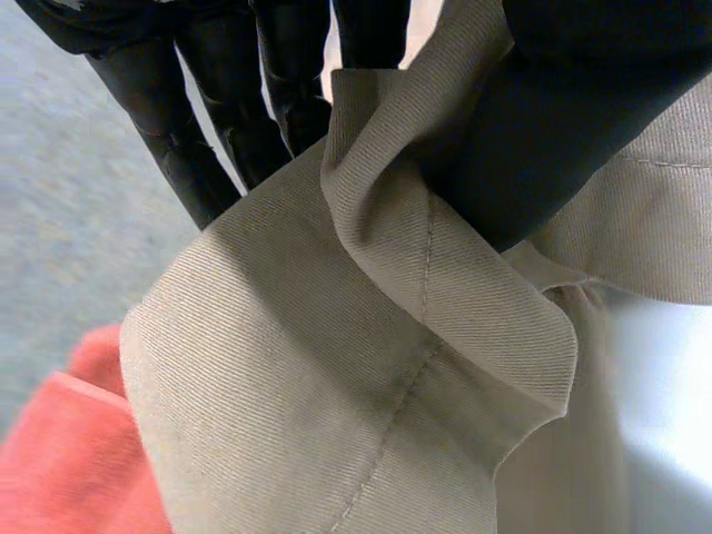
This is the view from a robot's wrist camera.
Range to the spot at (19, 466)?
0.265m

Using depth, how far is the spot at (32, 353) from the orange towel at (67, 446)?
0.411m

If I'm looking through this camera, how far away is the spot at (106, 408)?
0.280m

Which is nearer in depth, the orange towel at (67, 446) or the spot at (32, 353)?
the orange towel at (67, 446)

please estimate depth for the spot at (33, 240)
0.554m

